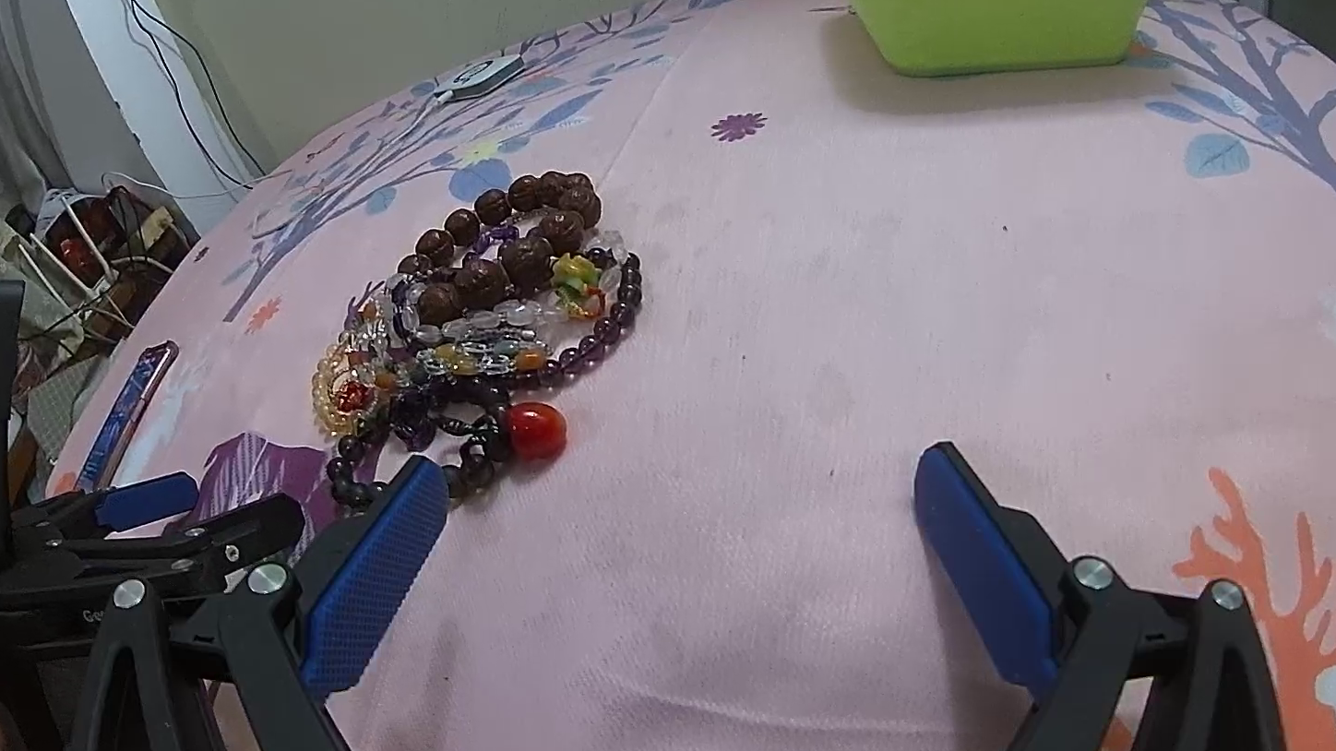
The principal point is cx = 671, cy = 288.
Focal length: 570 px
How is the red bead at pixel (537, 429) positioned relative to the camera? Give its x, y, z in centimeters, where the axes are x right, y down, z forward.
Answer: -3.7, 3.5, 14.3
